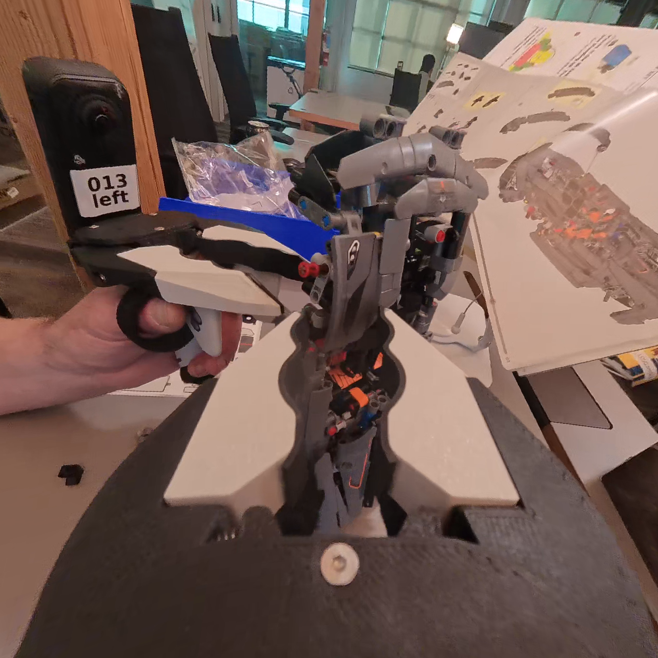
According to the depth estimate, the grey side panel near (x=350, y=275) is 5 in from the camera.
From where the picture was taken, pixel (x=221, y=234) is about 9 in away.
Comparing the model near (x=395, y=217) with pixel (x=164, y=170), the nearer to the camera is the model near (x=395, y=217).
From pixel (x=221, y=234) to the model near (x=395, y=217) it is 5 in.
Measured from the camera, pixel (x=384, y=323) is 5 in away.
